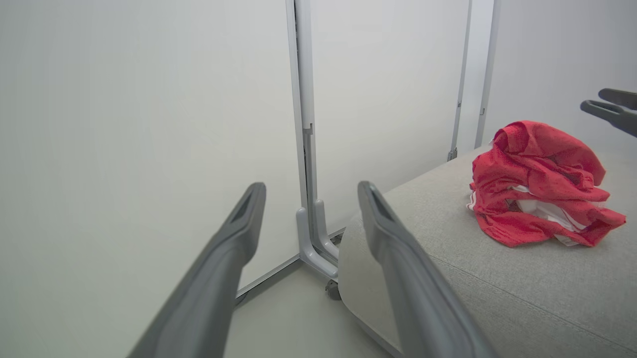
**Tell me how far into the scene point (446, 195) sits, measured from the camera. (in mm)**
537 millimeters

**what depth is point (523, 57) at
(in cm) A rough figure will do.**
109 centimeters

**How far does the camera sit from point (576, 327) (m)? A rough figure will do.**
0.26 meters

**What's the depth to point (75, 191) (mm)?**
408 millimeters

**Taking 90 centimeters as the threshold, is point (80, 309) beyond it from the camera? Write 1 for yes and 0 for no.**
0

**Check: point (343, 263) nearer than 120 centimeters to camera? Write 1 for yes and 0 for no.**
1

